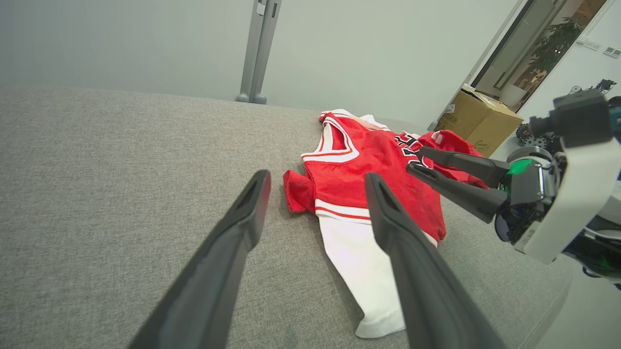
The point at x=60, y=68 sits 449 millimetres from the camera.
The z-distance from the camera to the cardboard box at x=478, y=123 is 1040 millimetres.
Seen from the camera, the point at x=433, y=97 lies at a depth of 1022 millimetres.
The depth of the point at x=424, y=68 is 884 millimetres.
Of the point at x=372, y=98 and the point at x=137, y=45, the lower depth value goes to the point at x=137, y=45.
